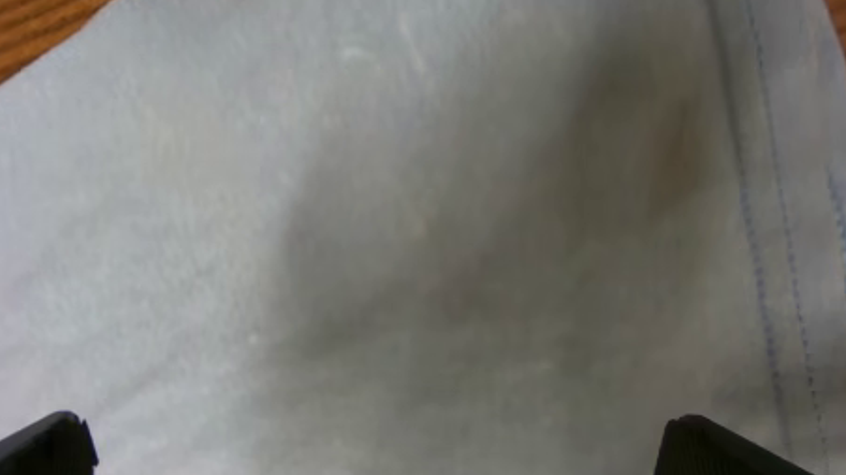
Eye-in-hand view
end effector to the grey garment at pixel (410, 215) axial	2.5 in
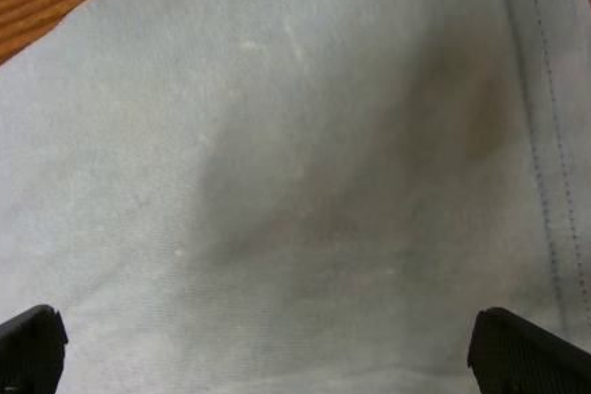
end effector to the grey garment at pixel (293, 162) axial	2.4 in
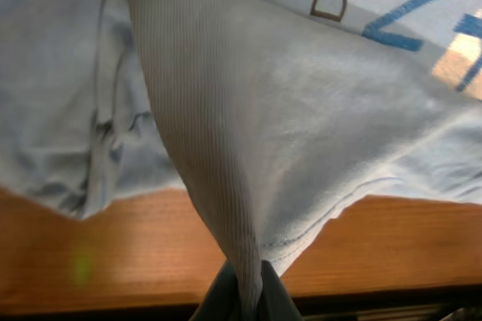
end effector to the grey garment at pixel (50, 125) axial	1.8 in
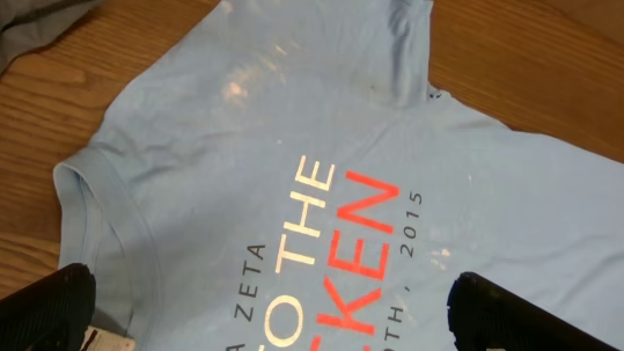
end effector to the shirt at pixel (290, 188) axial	7.8 in
